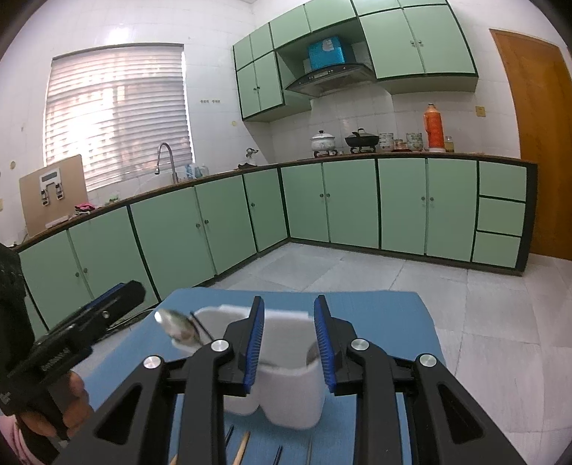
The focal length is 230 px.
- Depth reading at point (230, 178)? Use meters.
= 1.69
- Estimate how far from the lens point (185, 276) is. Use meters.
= 1.47
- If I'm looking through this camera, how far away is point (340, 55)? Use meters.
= 1.52
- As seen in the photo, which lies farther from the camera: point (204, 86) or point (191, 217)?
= point (204, 86)
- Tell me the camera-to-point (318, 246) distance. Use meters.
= 2.06
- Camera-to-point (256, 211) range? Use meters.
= 1.94
